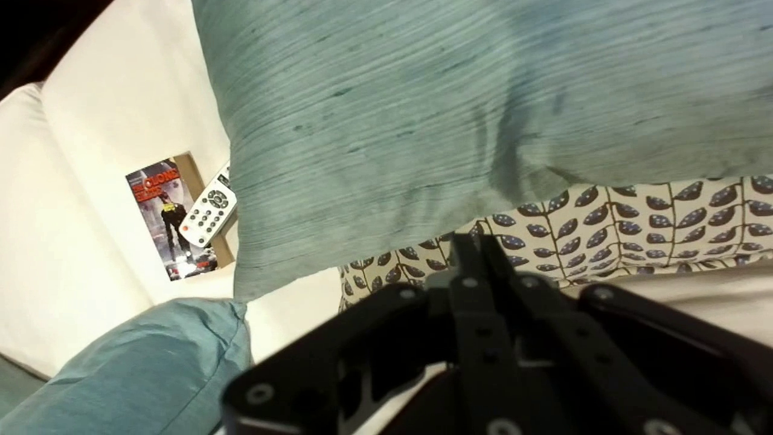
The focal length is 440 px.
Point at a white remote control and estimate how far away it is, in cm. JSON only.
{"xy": [210, 211], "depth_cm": 61.4}
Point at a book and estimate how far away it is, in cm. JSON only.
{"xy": [157, 211], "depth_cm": 65.3}
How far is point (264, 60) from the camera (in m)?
0.225
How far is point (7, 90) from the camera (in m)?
1.341
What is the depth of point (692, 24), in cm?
17.2
